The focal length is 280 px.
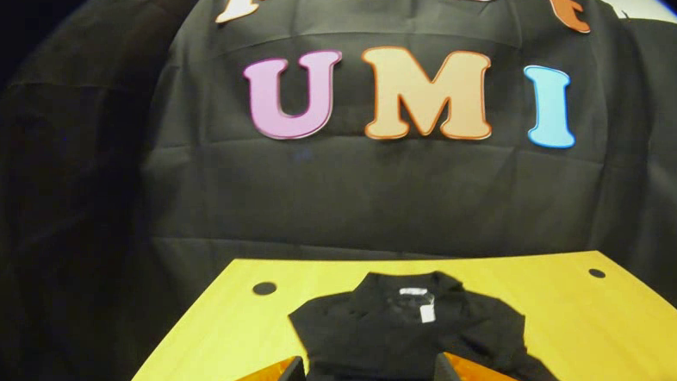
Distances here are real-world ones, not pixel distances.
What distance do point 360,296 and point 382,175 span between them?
0.39m

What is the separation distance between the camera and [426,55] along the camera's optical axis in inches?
24.32

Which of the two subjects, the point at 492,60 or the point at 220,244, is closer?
the point at 492,60

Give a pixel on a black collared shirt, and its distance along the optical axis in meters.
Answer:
[386,367], 0.250 meters

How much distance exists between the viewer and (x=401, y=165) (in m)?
0.70

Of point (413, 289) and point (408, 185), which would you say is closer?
point (413, 289)

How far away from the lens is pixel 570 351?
0.734 ft

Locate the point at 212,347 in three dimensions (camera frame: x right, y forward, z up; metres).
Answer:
(-0.207, 0.323, -0.262)

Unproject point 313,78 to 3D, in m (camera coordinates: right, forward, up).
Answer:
(-0.077, 0.708, 0.358)

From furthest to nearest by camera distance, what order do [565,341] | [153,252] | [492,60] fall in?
[153,252], [492,60], [565,341]

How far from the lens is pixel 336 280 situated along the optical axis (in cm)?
52.8

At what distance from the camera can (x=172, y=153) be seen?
0.83 m

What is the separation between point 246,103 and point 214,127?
0.14 m

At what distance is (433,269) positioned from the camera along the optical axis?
550mm

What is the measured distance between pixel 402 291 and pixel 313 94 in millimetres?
606

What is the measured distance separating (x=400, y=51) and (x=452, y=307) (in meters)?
0.69

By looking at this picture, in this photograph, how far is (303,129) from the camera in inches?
29.37

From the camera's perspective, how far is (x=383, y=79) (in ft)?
2.15
